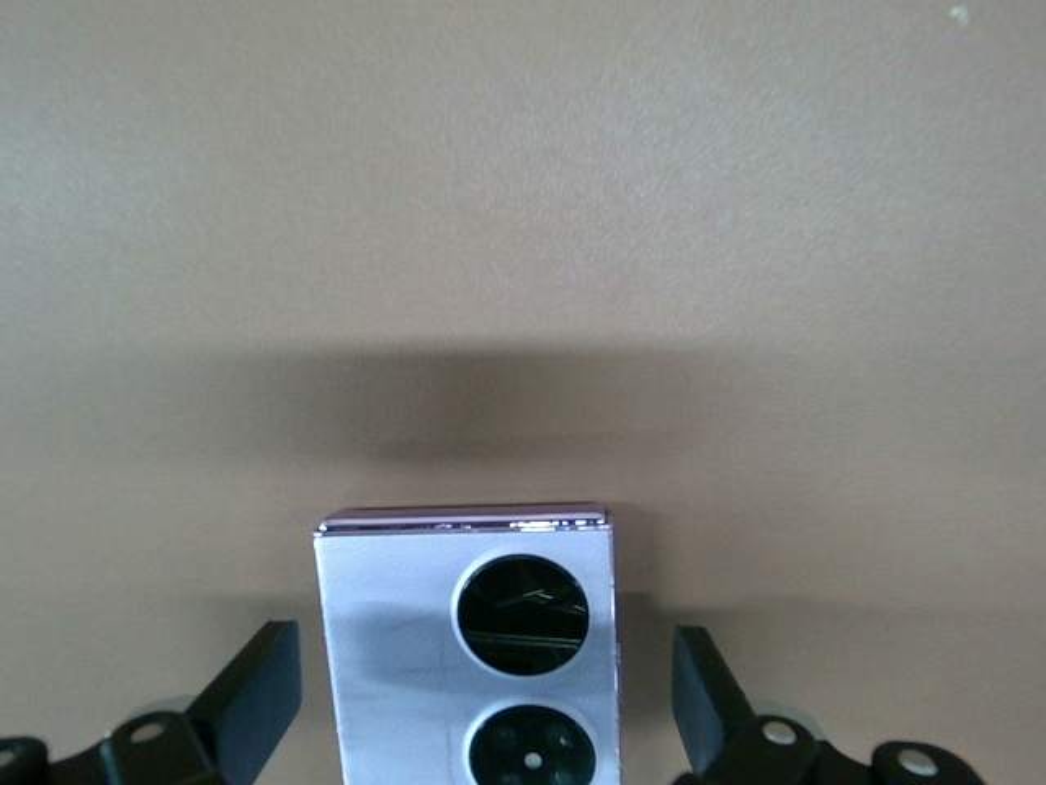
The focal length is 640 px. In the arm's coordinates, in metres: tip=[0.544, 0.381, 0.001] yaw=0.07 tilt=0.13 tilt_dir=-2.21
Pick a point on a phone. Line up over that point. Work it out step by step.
Phone: pixel (469, 630)
Spot straight below the gripper: (488, 639)
Error right in the image ≈ -0.002 m
Error up in the image ≈ 0.012 m
Image right, in the arm's axes = (cos(yaw), sin(yaw)) = (cos(0.07), sin(0.07)) = (0.998, 0.070)
Image up, in the arm's axes = (-sin(yaw), cos(yaw)) = (-0.070, 0.998)
Move = error right · image right + error up · image up = -0.002 · (0.998, 0.070) + 0.012 · (-0.070, 0.998) = (-0.003, 0.012) m
Target = tip + move = (0.544, 0.381) + (-0.003, 0.012) = (0.541, 0.393) m
Length of the move = √((-0.003)² + 0.012²) = 0.012 m
Lined up before moving (within 0.02 m)? 0.012 < 0.02, so yes
